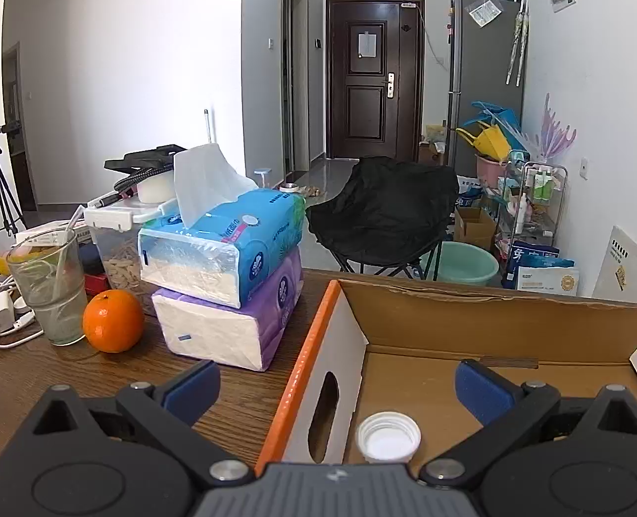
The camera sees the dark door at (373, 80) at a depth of 408.7cm.
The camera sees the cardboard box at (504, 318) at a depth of 27.9cm.
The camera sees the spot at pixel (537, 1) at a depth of 172.5cm.
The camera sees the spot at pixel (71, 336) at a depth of 32.8cm.
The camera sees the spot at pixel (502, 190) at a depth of 200.5cm.
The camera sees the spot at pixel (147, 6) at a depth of 215.8cm.
